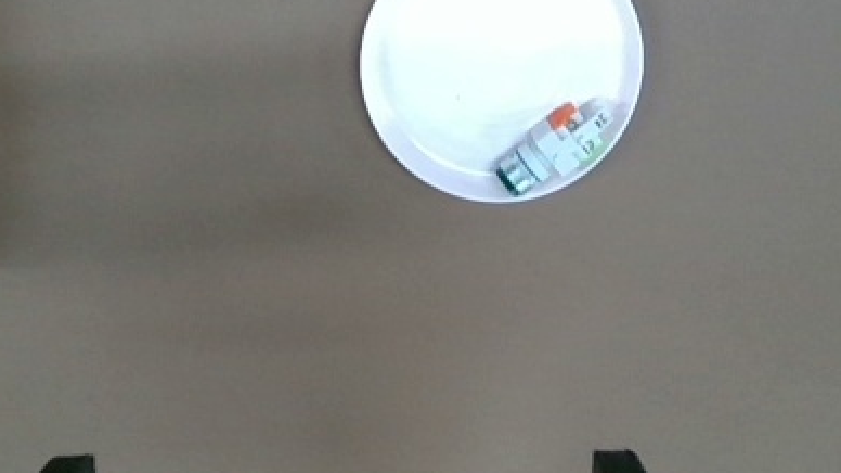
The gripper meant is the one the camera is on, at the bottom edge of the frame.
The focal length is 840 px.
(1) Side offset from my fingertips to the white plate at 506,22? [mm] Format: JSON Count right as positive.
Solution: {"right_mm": 84}
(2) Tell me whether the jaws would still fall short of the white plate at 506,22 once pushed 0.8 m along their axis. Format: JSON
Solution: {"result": false}
